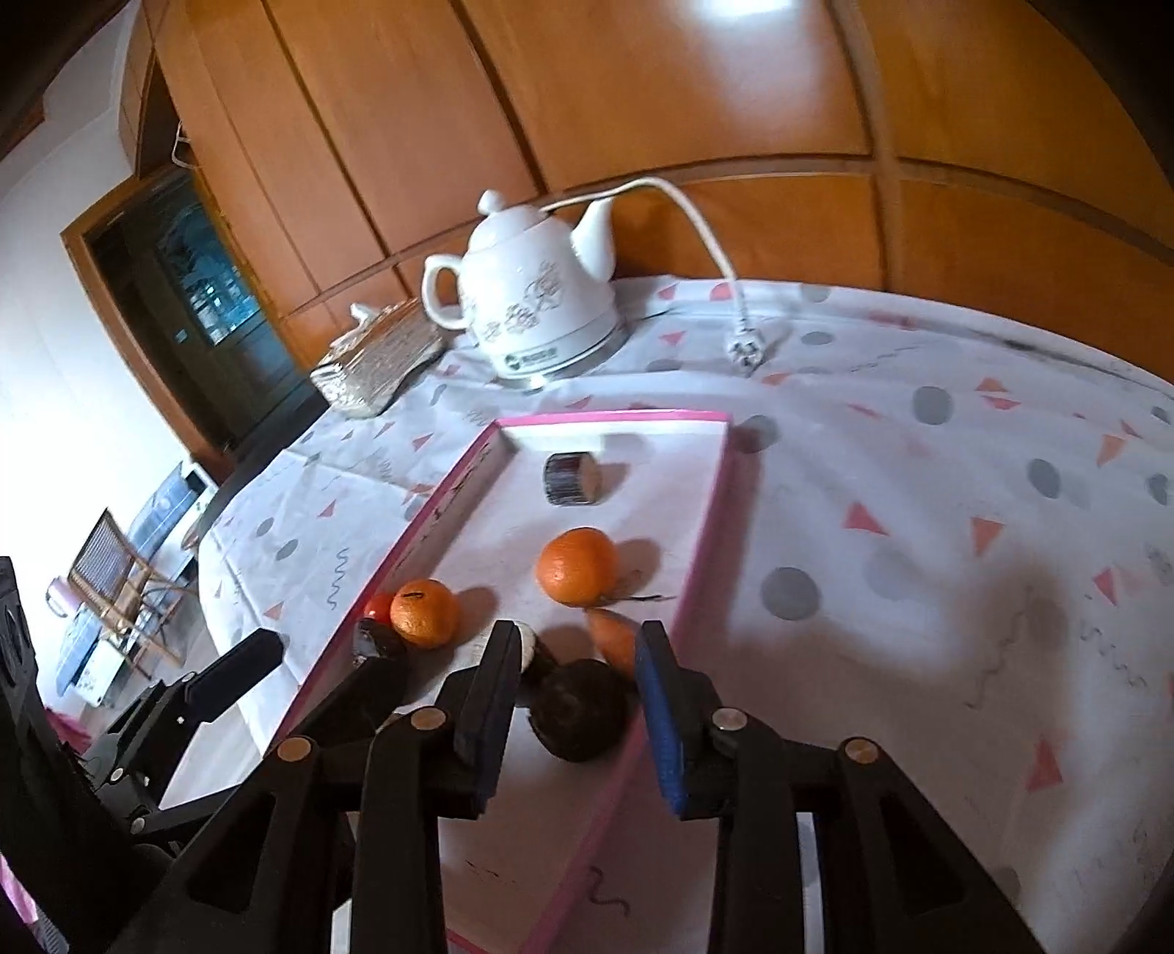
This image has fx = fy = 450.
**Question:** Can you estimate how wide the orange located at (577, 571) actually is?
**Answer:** 0.040 m

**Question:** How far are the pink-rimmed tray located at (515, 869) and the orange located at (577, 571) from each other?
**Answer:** 0.142 m

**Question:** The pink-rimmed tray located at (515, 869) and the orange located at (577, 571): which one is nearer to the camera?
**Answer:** the pink-rimmed tray

